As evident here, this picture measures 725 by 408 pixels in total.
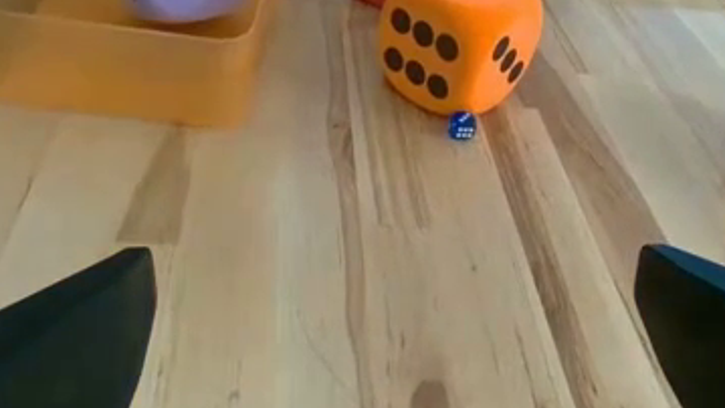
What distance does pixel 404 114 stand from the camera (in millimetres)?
431

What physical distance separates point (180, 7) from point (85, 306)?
1.232 feet

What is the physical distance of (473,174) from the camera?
39.6cm

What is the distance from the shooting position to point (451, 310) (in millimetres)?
323

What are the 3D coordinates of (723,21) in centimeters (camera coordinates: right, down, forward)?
(32.9, -16.6, 58.4)

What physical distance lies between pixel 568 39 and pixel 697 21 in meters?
0.146

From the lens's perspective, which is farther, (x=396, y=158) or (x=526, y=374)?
(x=396, y=158)

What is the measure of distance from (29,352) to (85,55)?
1.067 feet

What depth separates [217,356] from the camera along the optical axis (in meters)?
0.289

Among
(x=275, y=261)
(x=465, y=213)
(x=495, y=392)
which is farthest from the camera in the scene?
(x=465, y=213)

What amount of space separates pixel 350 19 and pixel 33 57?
0.242 meters

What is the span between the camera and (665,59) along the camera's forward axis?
20.55 inches

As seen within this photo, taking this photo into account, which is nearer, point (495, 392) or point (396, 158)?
point (495, 392)

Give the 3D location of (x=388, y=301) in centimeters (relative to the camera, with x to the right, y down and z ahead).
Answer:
(1.3, 4.7, 32.2)

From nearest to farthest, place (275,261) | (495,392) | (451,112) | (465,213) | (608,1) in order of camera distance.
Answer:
(495,392)
(275,261)
(465,213)
(451,112)
(608,1)

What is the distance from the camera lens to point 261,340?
11.72 inches

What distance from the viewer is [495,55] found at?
0.396 meters

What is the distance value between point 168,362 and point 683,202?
310 millimetres

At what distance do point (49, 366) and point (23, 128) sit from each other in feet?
1.143

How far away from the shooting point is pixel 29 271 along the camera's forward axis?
1.006 feet

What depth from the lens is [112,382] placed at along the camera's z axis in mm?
91

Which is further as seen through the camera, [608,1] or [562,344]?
[608,1]

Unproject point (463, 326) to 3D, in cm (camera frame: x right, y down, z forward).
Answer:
(4.8, 5.8, 31.7)
